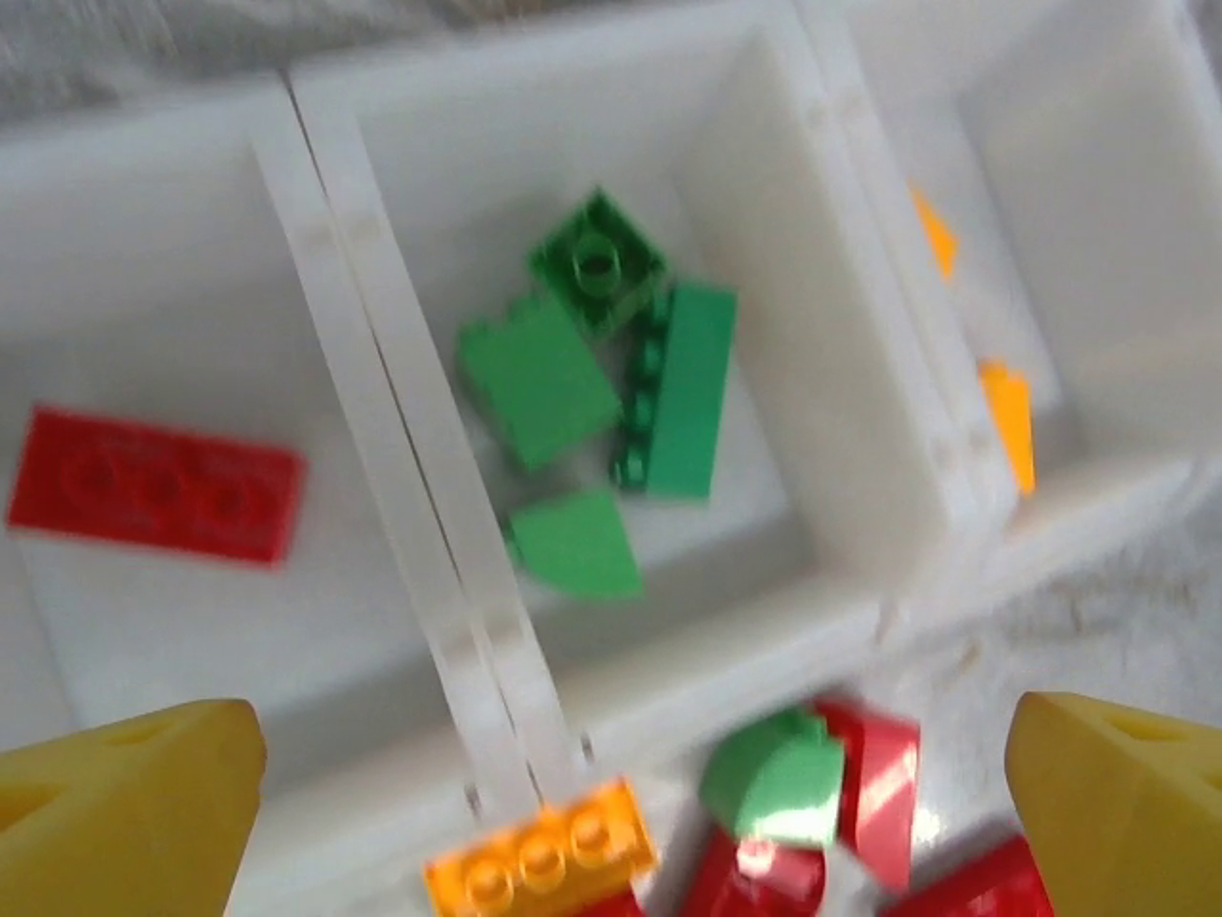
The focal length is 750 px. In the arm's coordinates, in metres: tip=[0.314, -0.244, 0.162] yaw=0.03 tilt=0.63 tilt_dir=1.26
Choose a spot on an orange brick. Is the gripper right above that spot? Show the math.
Orange brick: at (539, 862)
Going straight down, the gripper lands at: (559, 673)
Offset right in the picture ≈ 0.005 m (measured parallel to the ground, though from here the point appears left of the landing spot)
Offset up in the picture ≈ -0.063 m
Picture right, in the arm's axes = (cos(yaw), sin(yaw)) = (cos(0.03), sin(0.03)) = (1.000, 0.030)
Picture up, in the arm's axes = (-sin(yaw), cos(yaw)) = (-0.030, 1.000)
Move = offset right × picture right + offset up × picture up = 0.005 × (1.000, 0.030) + (-0.063) × (-0.030, 1.000) = (0.007, -0.063) m
New position = tip + move = (0.314, -0.244) + (0.007, -0.063) = (0.321, -0.307) m
Distance to move = √(0.007² + (-0.063)²) = 0.063 m
Lined up (within 0.02 m)? 0.063 ≥ 0.02, so no
